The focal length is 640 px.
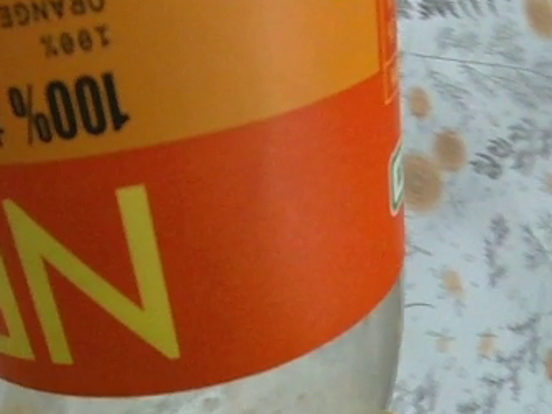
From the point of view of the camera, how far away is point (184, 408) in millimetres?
62

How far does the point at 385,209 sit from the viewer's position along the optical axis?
66 millimetres

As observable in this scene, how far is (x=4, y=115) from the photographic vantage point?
4.9 centimetres

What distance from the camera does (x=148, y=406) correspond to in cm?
6.1

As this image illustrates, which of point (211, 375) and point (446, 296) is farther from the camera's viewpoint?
point (446, 296)

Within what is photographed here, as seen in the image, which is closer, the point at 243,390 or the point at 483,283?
the point at 243,390

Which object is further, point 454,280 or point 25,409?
point 454,280

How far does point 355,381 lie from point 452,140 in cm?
40.4

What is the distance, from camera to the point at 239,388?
6.3cm

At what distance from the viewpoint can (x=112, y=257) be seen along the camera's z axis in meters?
0.053

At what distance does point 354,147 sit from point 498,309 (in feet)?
1.360

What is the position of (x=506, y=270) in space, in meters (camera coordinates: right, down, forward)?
(0.154, 0.043, 0.457)

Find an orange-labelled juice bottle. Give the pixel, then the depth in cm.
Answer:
[133,78], 4.7 cm

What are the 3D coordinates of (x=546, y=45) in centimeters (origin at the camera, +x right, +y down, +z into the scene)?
(21.1, -12.7, 54.1)

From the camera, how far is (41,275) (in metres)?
0.054

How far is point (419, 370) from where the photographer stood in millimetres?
393

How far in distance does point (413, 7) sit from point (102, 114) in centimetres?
44.5

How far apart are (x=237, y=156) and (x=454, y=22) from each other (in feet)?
1.534
